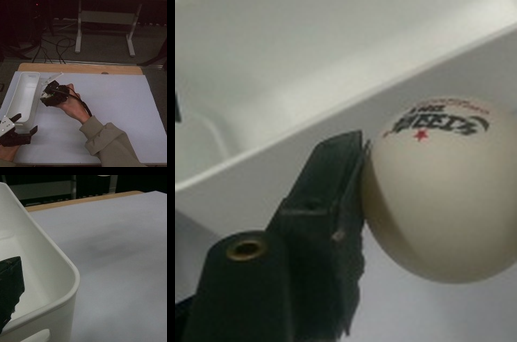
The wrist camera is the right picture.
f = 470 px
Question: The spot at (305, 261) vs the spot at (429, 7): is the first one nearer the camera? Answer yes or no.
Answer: yes

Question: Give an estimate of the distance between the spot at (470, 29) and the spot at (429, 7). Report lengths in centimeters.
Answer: ~3.2 cm

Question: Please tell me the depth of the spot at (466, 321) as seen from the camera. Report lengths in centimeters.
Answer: ~23.4 cm

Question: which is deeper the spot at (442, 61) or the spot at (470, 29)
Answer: the spot at (470, 29)

